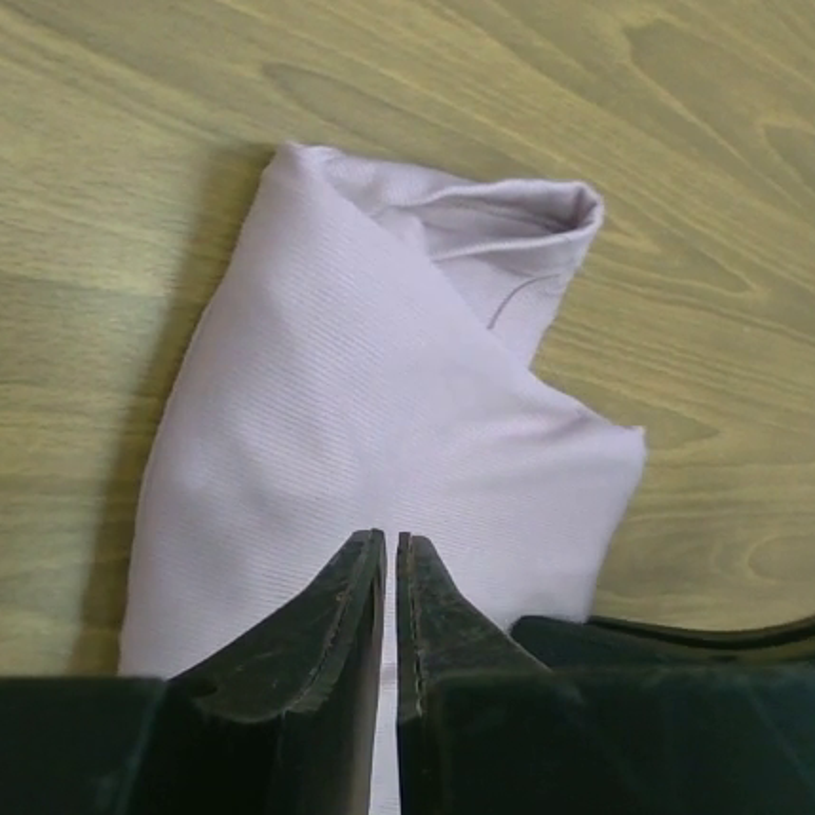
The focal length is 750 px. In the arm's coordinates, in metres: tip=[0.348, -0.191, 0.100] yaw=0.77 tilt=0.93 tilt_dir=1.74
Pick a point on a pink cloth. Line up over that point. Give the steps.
Pink cloth: pixel (358, 390)
Where the gripper would land: (251, 496)
Offset right in the picture ≈ 0.032 m
Offset up in the picture ≈ 0.027 m
Picture right, in the arm's axes = (cos(yaw), sin(yaw)) = (cos(0.77), sin(0.77)) = (0.718, 0.696)
Picture up, in the arm's axes = (-sin(yaw), cos(yaw)) = (-0.696, 0.718)
Move = offset right · picture right + offset up · picture up = 0.032 · (0.718, 0.696) + 0.027 · (-0.696, 0.718) = (0.004, 0.042) m
Target = tip + move = (0.348, -0.191) + (0.004, 0.042) = (0.352, -0.149) m
Distance to move = √(0.004² + 0.042²) = 0.042 m
Lined up already (within 0.02 m)? 0.042 ≥ 0.02, so no
